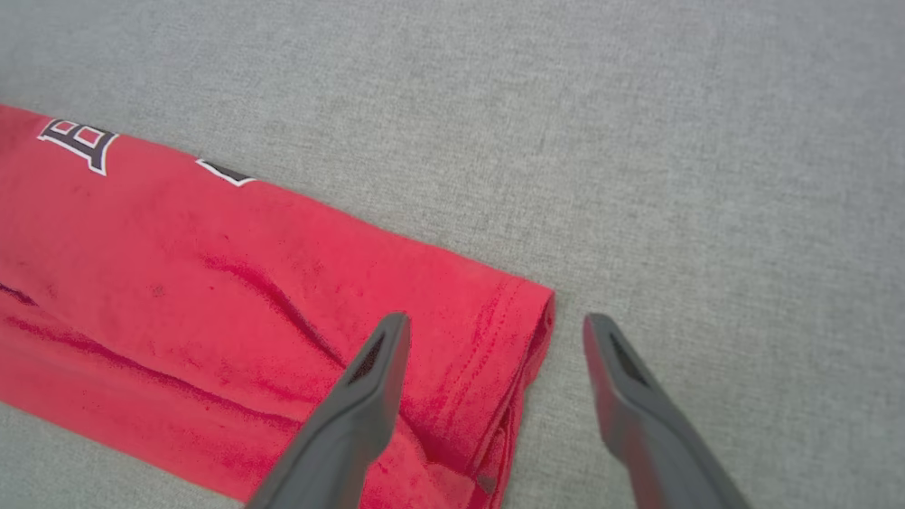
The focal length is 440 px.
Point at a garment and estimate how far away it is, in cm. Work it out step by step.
Position in the image: (186, 277)
Endpoints: (147, 462), (253, 179)
Apparent size = √((253 − 147)² + (462 − 179)²) = 302 px
Real size ≈ 13.3 cm
Distance = focal length × real size ÷ apparent size = 440 × 13.3 ÷ 302 = 19.4 cm
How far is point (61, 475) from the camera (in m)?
0.198
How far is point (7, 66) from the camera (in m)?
0.282
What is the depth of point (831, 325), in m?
0.163
